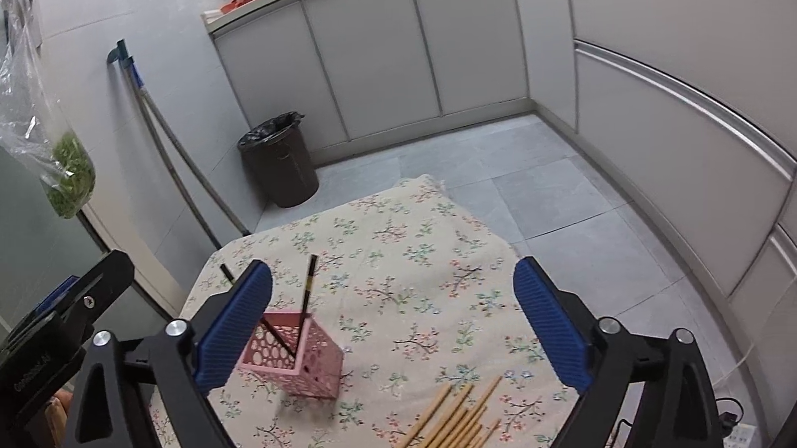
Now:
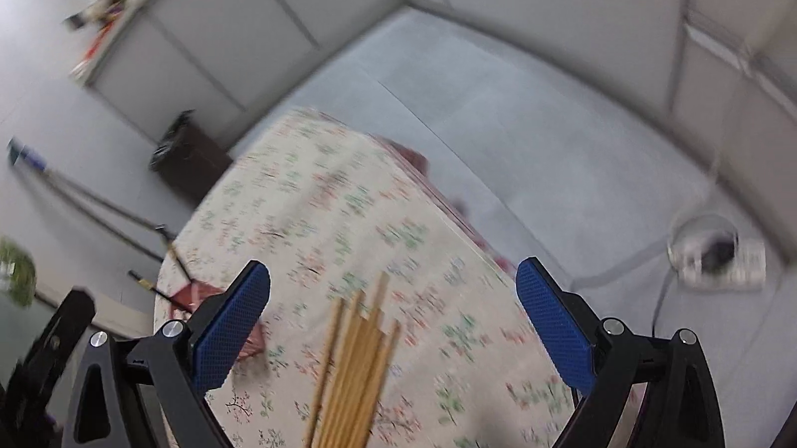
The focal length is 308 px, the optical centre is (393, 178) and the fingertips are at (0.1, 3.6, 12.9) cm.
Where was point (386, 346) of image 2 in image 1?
[481, 438]
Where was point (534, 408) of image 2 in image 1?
out of view
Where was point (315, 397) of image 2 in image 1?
out of view
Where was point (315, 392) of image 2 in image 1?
out of view
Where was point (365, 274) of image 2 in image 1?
[480, 371]
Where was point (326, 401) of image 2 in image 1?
out of view
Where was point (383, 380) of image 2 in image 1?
out of view
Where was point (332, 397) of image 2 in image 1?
out of view
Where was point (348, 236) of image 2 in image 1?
[472, 330]
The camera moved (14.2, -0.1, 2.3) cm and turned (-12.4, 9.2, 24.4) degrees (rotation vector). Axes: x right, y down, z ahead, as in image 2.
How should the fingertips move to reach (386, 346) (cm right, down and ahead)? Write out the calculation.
Match in image 1: (481, 438)
Lens distortion: too large to triangulate
Depth by eye ≈ 25.4 cm
Right of the camera ≈ -0.7 cm
Down from the camera ≈ 15.5 cm
From the fingertips = (right, down, depth) − fingertips = (-0.7, 15.5, 25.4) − (0.1, 3.6, 12.9) = (-0.8, 11.9, 12.5) cm
Between the fingers? no
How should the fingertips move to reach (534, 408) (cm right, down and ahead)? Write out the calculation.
Match in image 1: out of view, so can't triangulate
Depth by eye ≈ 16.7 cm
Right of the camera ≈ 10.8 cm
Down from the camera ≈ 17.6 cm
From the fingertips = (right, down, depth) − fingertips = (10.8, 17.6, 16.7) − (0.1, 3.6, 12.9) = (10.7, 14.0, 3.8) cm
Between the fingers? no
